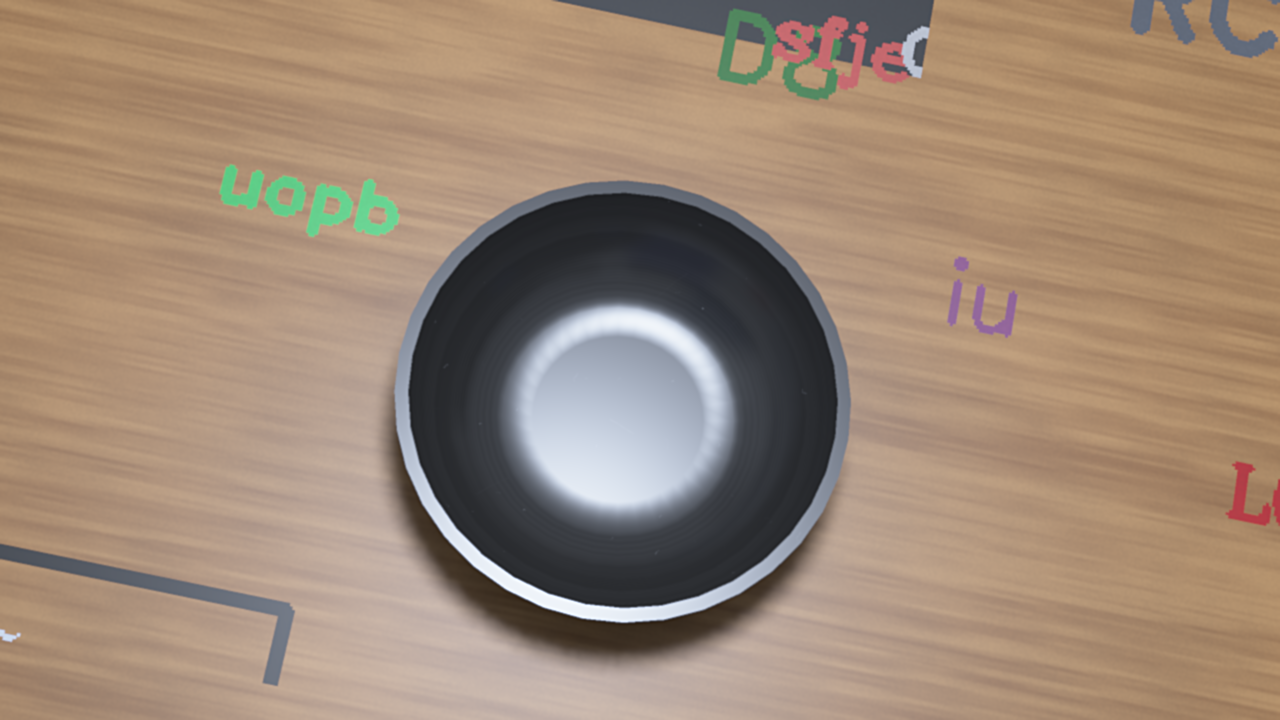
Distance from camera to the bowl at (622, 401): does it exceed 0.4 metres?
Answer: Yes
Range to the surface at (1059, 337), in m? Digits only.
Answer: 0.67
Find the distance between the surface at (601, 243) and the camera. Measure in m. Digits only.
Answer: 0.65
